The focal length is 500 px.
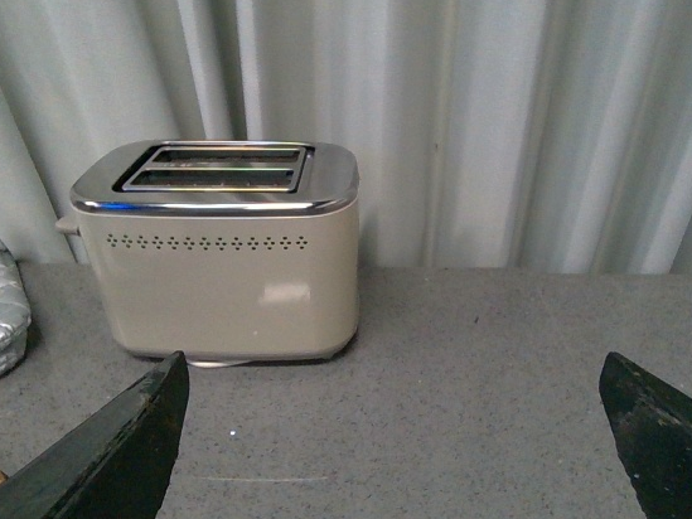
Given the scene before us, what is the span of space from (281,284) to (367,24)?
29.3cm

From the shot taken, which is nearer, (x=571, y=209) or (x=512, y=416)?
(x=512, y=416)

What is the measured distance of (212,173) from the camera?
17.87 inches

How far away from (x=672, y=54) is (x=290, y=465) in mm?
567

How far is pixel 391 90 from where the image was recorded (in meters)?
0.548

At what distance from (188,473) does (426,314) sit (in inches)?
11.68

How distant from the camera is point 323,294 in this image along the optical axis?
0.448 metres

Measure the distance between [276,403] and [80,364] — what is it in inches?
8.29

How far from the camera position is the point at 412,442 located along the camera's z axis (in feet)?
1.385

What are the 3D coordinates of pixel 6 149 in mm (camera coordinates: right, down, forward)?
(-397, -129, 579)

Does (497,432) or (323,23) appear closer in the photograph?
(497,432)

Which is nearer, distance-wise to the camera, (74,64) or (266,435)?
(266,435)

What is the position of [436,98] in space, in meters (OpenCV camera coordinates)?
(0.108, -0.191, 0.592)

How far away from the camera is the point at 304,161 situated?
47.3cm

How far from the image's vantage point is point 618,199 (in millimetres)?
622

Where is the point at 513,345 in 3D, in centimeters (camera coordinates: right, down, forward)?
(17.5, 9.0, 52.4)

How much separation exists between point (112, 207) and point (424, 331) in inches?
12.97

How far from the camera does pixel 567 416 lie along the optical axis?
444 mm

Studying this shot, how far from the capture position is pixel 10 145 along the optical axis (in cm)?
58.0

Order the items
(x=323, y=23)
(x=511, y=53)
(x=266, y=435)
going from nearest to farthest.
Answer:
(x=266, y=435) < (x=511, y=53) < (x=323, y=23)

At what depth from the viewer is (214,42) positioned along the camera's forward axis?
1.757 feet

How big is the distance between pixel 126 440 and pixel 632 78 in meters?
0.600

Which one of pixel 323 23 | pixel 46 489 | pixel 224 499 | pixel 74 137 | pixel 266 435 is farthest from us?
pixel 74 137
